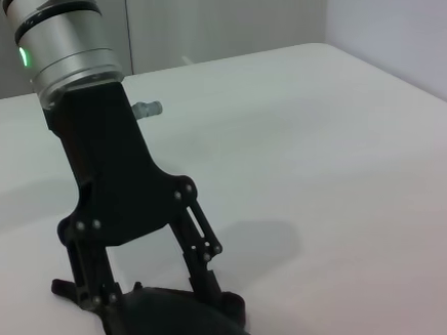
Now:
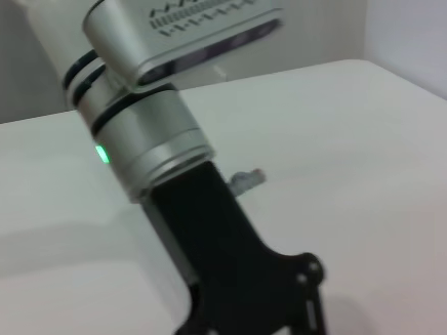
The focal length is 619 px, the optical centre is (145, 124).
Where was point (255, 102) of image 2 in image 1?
[219, 85]
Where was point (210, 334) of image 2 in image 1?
moved
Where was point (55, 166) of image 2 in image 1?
[17, 147]
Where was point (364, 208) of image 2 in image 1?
[321, 183]
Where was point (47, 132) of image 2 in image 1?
[10, 114]
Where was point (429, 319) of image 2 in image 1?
[381, 286]
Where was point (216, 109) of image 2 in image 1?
[180, 91]
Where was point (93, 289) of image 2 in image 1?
[53, 264]
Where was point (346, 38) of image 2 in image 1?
[309, 25]
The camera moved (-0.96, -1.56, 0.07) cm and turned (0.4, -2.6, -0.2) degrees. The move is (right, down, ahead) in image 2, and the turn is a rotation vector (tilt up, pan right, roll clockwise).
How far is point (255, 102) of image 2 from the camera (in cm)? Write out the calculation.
In image 1: (219, 85)
Lens distortion: small
Without the rotation = (219, 85) rotated by (-0.4, 2.6, 0.2) degrees = (248, 89)
Parallax in y = 89 - 102 = -13 px
Pixels from centre = 89 - 124 = -35 px
Depth = (focal length * move down - pixels from centre * move ahead) / parallax = (619 * (-1.56) - (-35) * 0.07) / (-13) = (-965.64 - (-2.45)) / (-13) = -963.19 / (-13) = 74.1 cm
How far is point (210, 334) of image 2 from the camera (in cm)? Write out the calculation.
In image 1: it moved, so can't triangulate
Estimated depth ~ 31.6 cm
